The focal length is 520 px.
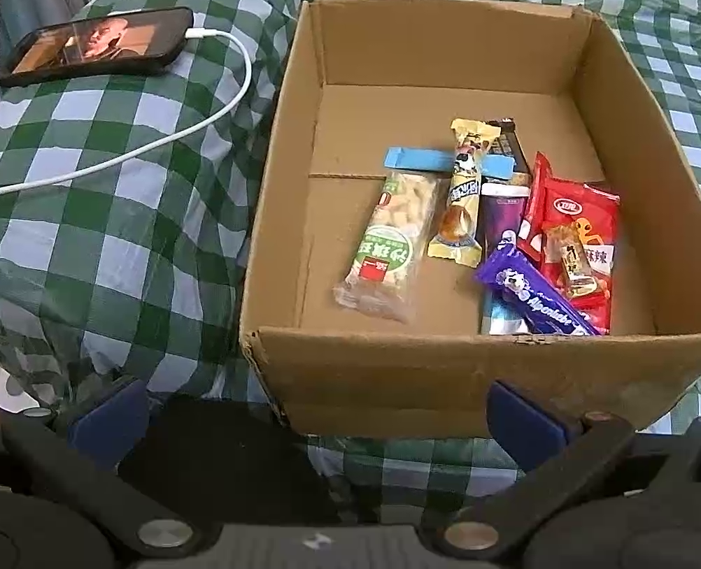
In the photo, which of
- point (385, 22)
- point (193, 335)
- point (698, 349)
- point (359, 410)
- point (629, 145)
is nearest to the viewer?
point (698, 349)

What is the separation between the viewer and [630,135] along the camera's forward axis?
1.211 feet

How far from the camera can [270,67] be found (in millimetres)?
460

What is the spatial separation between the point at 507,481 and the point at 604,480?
0.282 m

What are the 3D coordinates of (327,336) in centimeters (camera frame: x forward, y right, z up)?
(24.0, -1.0, -2.4)

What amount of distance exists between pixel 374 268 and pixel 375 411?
98 millimetres

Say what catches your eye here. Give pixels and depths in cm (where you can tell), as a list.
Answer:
- snacks (483, 237)
- cardboard box (490, 377)
- phone (98, 48): 32.9 cm

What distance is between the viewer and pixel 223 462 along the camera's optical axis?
0.320 metres

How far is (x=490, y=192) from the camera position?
392 mm

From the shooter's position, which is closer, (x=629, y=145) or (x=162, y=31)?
(x=162, y=31)

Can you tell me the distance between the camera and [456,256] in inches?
15.10

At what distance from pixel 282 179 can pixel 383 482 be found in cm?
22.3

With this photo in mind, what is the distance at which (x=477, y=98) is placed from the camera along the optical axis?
0.487 meters

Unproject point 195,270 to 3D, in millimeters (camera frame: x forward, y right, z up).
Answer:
(349, -107, 9)

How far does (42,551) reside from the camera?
0.160 feet

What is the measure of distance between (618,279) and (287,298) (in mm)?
249

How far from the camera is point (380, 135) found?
46.0cm

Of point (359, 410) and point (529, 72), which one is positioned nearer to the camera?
point (359, 410)
